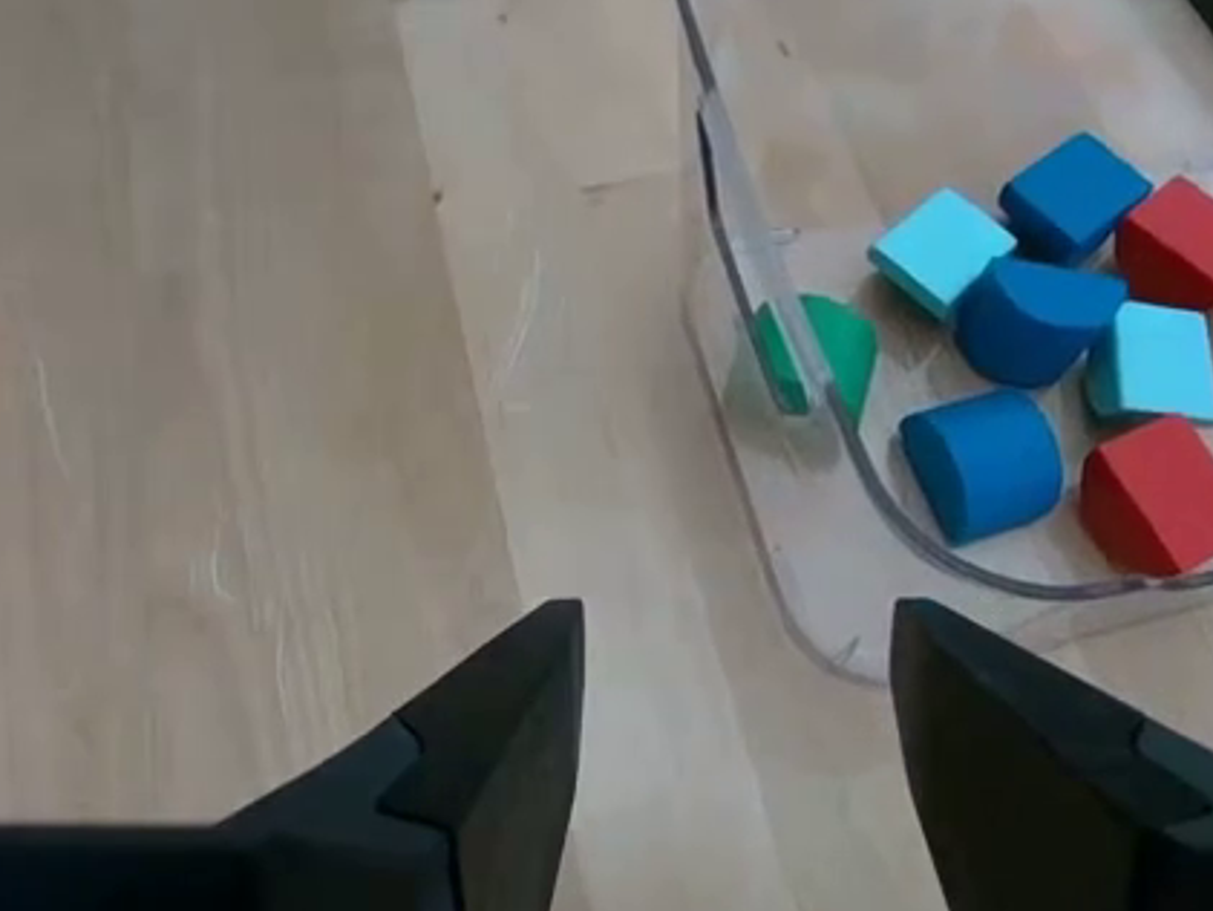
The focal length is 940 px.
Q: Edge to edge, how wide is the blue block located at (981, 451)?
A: 1.5 in
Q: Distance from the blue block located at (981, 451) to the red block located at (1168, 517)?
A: 1.9 in
